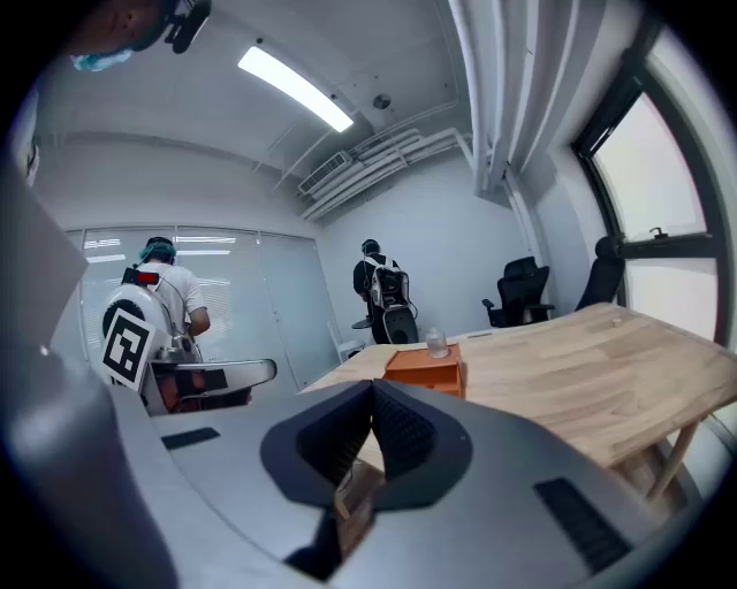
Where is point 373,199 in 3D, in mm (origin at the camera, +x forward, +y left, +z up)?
(2672, -45, 1555)

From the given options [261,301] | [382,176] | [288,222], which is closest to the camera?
[261,301]

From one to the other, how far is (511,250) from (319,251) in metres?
2.998

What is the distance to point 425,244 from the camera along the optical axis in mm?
2358

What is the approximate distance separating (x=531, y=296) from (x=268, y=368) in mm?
1888

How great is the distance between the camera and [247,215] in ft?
6.703

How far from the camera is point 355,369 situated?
79.3 cm

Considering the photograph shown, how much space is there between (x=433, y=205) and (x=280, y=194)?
248.4 centimetres

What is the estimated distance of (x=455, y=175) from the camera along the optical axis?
2.023m

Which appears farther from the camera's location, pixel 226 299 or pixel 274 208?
pixel 274 208

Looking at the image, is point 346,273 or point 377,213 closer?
point 377,213

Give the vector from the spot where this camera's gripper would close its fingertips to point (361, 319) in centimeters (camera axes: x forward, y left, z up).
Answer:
(278.6, 16.0, -38.0)

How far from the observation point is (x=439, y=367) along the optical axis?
18.99 inches

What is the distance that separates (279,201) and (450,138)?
271.7 centimetres

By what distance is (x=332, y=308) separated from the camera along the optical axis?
118.88 inches

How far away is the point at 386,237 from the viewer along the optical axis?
262.5 cm

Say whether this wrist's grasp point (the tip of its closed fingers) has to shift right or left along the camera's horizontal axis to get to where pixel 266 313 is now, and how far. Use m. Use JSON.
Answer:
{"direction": "left", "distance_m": 1.351}

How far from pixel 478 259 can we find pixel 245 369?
8.126 ft

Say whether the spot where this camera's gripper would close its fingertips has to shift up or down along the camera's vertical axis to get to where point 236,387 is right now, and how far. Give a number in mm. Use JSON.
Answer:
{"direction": "down", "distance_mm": 41}

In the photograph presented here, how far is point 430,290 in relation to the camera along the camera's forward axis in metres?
2.398

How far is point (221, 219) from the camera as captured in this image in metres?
1.742

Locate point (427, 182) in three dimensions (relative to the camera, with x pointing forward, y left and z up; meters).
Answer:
(2.227, -0.830, 1.628)

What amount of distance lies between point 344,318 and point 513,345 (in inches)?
106.61

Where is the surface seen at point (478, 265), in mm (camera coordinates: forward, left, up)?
(2040, -1396, 369)

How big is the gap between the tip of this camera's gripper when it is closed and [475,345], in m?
0.739

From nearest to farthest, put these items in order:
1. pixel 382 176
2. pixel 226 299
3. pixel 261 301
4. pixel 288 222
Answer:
pixel 226 299
pixel 261 301
pixel 382 176
pixel 288 222

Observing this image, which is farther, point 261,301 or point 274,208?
point 274,208
